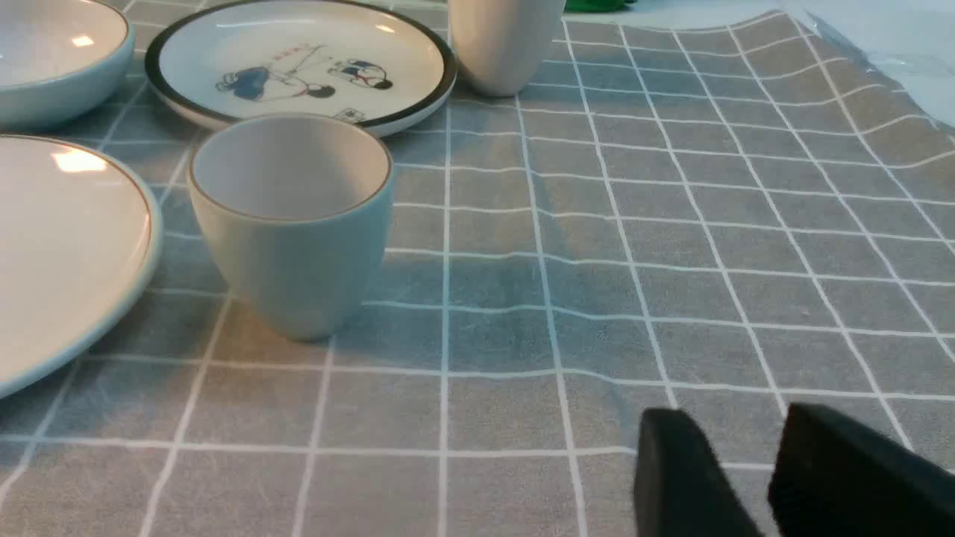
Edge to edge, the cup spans 3 in.
